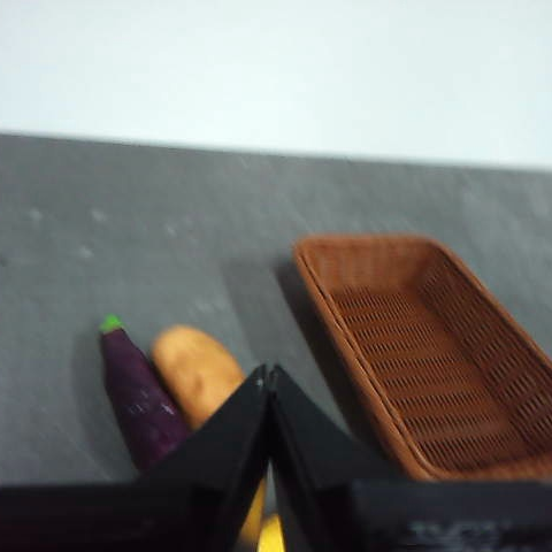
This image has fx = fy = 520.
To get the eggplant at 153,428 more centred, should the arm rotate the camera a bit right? no
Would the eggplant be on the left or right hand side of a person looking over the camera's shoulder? left
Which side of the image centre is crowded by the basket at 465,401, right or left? right
